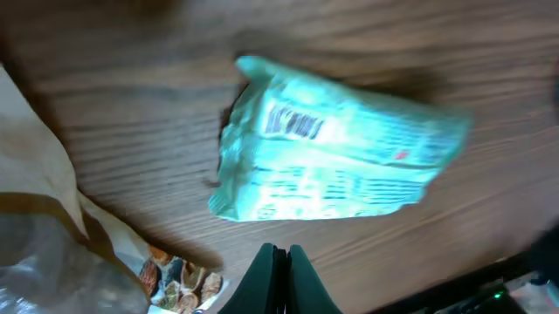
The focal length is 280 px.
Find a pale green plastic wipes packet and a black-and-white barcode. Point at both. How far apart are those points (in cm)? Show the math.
Pale green plastic wipes packet: at (336, 149), depth: about 12.7 cm
Black-and-white barcode: at (288, 122), depth: about 11.3 cm
Offset across the image: about 2.4 cm
Depth offset = 12.7 - 11.3 = 1.4 cm
Total distance = sqrt(offset across the image^2 + depth offset^2) = sqrt(2.4^2 + 1.4^2) = 2.8 cm
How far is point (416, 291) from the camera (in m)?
0.386
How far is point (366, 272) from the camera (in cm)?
28.6
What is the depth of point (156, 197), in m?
0.139
